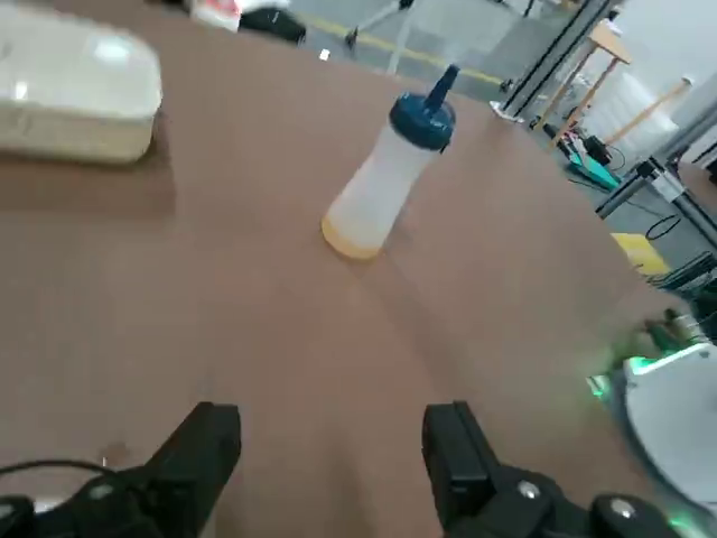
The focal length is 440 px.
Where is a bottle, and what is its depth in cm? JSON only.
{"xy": [356, 223], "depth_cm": 41.8}
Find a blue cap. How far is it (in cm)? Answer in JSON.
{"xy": [421, 118], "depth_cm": 33.9}
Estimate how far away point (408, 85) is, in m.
0.768
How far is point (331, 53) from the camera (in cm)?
256.0
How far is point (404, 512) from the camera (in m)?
0.312
